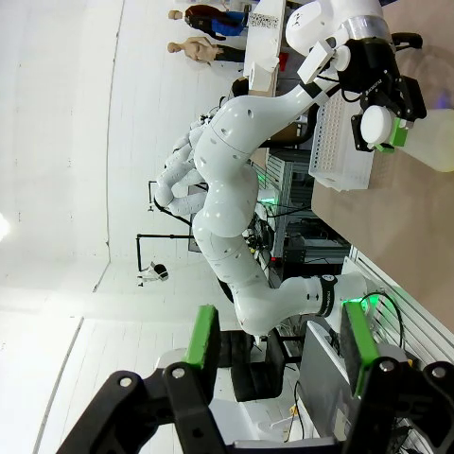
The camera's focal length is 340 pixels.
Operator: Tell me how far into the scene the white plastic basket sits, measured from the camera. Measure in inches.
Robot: approx. 35.9 inches
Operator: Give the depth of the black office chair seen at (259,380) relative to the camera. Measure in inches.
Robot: approx. 104.1 inches
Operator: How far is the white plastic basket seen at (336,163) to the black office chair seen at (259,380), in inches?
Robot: approx. 88.5 inches
